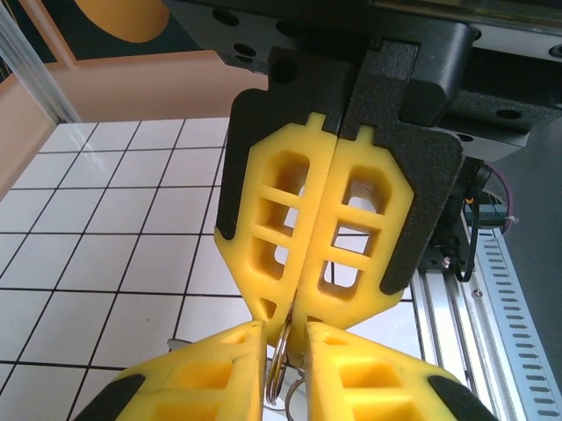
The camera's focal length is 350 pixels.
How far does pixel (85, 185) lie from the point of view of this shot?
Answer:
About 633mm.
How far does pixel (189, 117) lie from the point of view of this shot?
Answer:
About 797mm.
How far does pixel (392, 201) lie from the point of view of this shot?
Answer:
About 80mm.
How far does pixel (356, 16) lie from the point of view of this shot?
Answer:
About 74mm.
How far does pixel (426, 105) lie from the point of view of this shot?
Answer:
About 73mm.
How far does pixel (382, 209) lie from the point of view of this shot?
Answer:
About 85mm.
